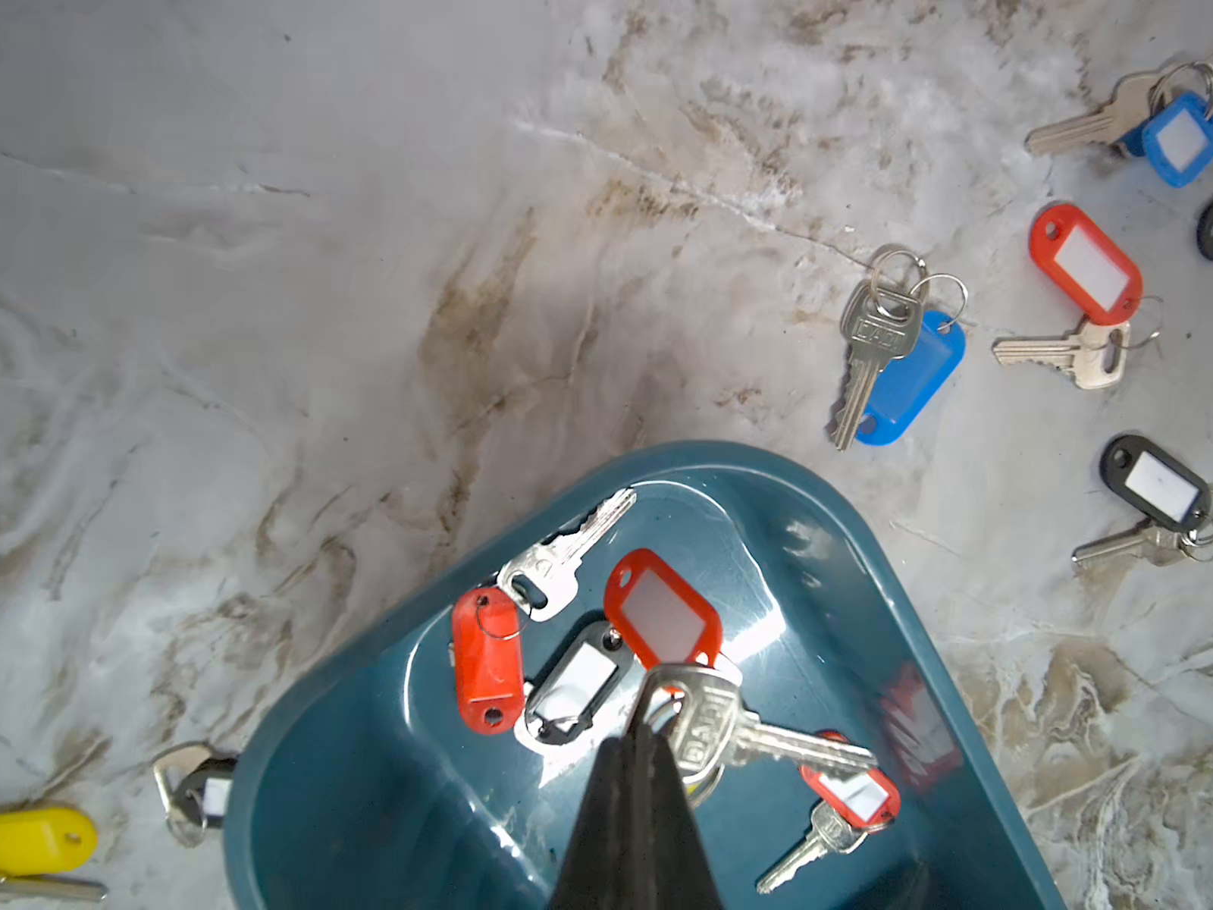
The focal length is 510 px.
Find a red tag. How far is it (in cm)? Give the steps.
Location: (1073, 251)
Opposite edges: (1038, 217), (1134, 313)
Span in the image = sqrt((1134 - 1038)^2 + (313 - 217)^2) = 136 px
Physical span: about 4.9 cm
Distance from the camera = focal length * physical span / span in the image = 510 * 4.9 / 136 = 18.4 cm
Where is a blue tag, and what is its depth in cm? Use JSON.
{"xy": [912, 377], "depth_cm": 17.1}
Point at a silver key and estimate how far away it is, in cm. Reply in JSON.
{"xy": [548, 563], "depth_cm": 16.1}
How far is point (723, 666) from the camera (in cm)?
18.0
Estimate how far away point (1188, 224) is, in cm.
18.0
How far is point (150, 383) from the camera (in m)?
0.15
